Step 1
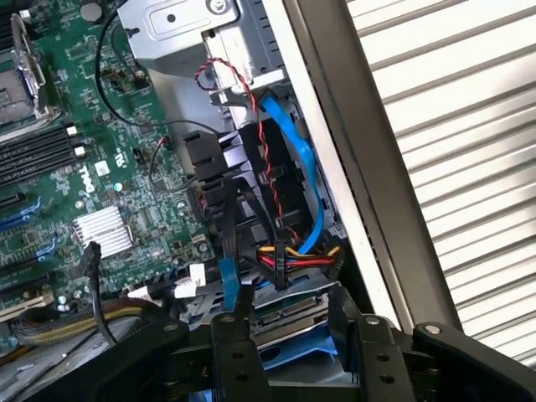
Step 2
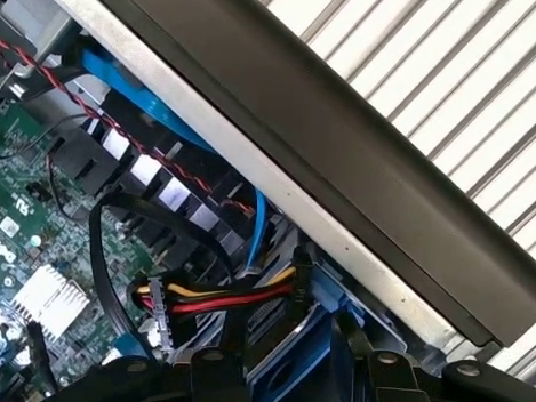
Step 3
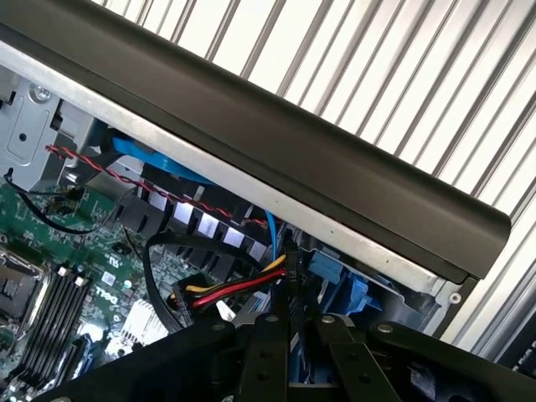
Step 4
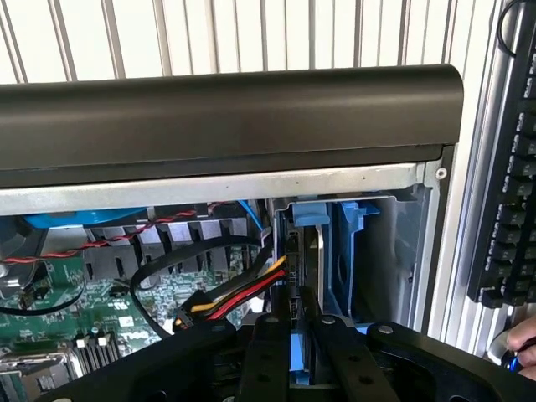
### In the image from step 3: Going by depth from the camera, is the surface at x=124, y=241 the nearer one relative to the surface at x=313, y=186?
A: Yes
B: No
B

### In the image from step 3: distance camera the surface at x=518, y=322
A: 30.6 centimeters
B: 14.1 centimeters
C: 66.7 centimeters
A

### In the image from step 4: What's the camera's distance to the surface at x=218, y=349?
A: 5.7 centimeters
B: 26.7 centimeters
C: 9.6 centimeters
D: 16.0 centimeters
C

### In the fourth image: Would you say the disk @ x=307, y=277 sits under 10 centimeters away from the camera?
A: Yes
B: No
B

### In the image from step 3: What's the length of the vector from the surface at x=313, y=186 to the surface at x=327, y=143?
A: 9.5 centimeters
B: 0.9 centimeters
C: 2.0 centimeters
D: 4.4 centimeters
C

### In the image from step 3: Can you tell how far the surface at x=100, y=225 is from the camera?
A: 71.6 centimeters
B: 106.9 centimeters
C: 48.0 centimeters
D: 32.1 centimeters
D

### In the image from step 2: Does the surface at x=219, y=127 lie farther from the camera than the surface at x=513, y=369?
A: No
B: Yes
A

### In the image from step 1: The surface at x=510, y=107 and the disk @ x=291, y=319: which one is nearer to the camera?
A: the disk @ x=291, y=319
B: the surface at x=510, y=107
A

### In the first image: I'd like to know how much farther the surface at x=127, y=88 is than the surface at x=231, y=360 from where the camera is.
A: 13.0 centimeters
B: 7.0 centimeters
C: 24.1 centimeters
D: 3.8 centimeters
C

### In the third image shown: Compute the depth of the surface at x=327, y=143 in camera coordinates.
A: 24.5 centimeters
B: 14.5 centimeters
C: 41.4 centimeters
B

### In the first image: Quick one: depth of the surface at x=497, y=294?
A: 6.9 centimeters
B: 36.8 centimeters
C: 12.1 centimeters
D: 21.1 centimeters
B

